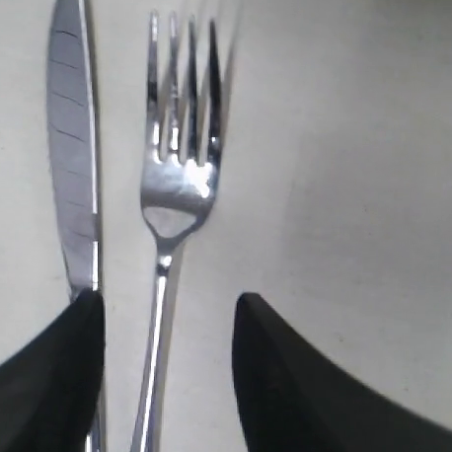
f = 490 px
Which horizontal direction in the camera image points from the knife at x=73, y=155 toward the fork at x=182, y=176: left or right? right
If this photo were printed as a transparency, would the knife at x=73, y=155 appear on the right or left when viewed face-up? left
